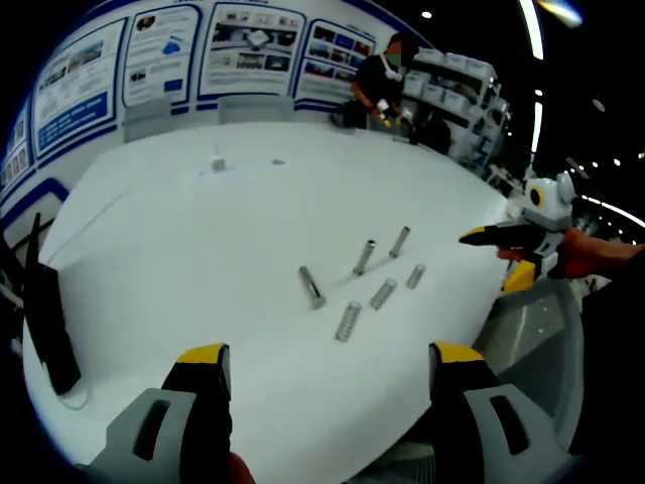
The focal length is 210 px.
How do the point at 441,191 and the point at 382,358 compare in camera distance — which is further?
the point at 441,191

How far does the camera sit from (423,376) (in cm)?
20.1

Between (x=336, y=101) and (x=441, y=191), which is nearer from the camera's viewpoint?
(x=441, y=191)

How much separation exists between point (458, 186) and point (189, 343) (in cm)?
111.7

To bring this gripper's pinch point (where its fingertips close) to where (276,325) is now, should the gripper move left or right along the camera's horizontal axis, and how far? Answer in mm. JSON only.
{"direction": "left", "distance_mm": 58}

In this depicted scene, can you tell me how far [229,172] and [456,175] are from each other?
3.866ft

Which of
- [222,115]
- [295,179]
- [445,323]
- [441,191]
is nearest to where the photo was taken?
[445,323]

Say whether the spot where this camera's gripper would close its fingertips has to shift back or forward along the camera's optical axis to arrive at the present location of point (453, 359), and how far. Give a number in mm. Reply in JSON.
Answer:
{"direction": "back", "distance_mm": 34}

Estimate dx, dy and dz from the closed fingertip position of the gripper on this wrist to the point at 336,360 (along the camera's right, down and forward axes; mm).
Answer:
(7, 61, 88)

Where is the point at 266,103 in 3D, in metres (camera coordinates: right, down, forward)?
(-0.311, -0.754, 0.909)

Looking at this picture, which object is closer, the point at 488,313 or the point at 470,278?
the point at 488,313

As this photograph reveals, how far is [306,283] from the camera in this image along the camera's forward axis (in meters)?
0.267

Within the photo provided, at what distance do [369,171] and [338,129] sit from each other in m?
0.553

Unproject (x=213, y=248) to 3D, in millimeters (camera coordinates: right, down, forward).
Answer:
(-162, 2, 278)

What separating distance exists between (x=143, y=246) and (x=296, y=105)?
2.342 meters

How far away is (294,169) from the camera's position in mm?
528

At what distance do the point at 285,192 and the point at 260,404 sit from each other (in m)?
0.383

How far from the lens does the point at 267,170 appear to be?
0.492m

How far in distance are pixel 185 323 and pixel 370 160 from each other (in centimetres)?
75.2

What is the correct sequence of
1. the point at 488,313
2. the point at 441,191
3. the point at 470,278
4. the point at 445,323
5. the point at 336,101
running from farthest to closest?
the point at 336,101
the point at 441,191
the point at 470,278
the point at 488,313
the point at 445,323

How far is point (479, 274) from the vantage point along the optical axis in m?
0.372

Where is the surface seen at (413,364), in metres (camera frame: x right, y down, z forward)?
(0.104, 0.140, 0.212)

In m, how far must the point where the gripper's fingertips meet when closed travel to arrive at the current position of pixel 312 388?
0.102

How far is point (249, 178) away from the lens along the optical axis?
0.446 m

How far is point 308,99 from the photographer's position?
6.541ft

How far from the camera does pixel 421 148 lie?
140.4cm

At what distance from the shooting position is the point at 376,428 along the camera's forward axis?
15.1cm
